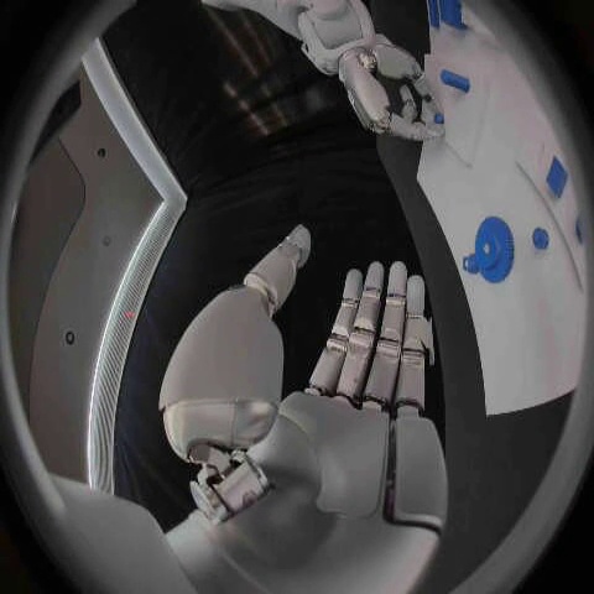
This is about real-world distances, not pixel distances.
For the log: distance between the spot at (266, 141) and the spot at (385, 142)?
Around 105.3 centimeters.
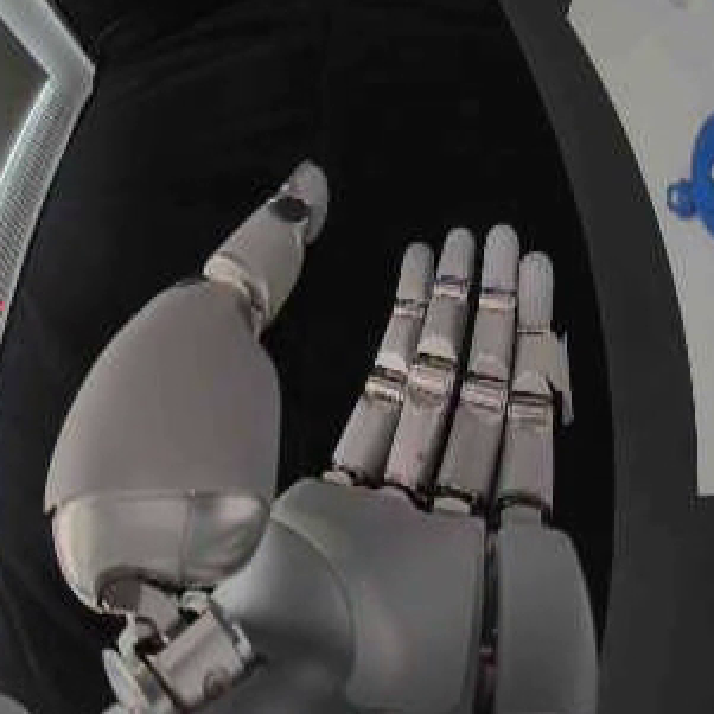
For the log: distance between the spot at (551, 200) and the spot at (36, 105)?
Around 213.0 centimeters.
